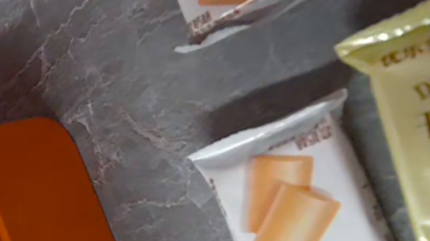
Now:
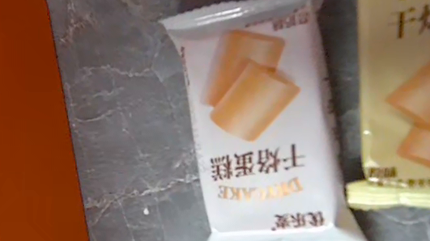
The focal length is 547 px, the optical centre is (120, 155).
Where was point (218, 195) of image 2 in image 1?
out of view
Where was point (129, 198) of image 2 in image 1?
out of view
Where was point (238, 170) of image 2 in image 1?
out of view
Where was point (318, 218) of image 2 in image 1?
out of view
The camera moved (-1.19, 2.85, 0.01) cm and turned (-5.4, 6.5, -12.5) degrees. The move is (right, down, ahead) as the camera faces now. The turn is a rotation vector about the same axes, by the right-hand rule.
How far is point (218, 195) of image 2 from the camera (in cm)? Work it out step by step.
In image 1: out of view, so can't triangulate
Depth ≈ 18.6 cm
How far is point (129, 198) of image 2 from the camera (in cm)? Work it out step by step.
In image 1: out of view, so can't triangulate
Depth ≈ 22.1 cm
